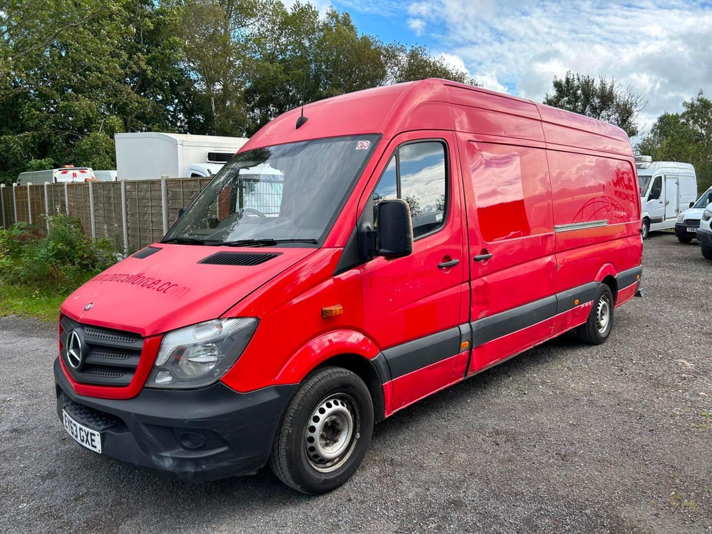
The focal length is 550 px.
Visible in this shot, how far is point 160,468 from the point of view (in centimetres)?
274

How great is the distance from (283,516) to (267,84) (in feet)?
109

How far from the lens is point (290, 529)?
2.91m

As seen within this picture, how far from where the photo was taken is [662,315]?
7.66 m

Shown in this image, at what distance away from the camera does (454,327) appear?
159 inches

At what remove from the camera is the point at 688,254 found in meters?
14.3

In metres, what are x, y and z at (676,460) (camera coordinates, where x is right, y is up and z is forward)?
(2.12, -1.28, 3.62)

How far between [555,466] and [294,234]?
7.37 feet

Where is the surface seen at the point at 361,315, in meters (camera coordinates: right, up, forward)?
(0.03, -0.30, 3.31)

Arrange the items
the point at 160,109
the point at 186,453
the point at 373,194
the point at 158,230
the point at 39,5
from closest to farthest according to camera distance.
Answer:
1. the point at 186,453
2. the point at 373,194
3. the point at 158,230
4. the point at 39,5
5. the point at 160,109

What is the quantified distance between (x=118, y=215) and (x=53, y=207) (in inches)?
166

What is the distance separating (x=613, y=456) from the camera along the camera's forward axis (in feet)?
12.0

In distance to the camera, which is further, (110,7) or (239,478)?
(110,7)

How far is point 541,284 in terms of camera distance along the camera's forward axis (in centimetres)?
500

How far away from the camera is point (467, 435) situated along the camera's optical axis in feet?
13.1

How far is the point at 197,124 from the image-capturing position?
1291 inches

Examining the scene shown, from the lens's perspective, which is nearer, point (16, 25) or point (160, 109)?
point (16, 25)

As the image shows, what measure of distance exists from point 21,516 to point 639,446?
394 cm

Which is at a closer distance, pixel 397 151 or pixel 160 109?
pixel 397 151

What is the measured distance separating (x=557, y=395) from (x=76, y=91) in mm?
25537

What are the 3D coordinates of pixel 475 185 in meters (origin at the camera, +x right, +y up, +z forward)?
(0.92, 0.63, 4.23)

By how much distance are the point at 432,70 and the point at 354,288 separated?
1338 inches

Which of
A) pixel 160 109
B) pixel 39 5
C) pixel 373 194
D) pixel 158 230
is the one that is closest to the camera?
pixel 373 194
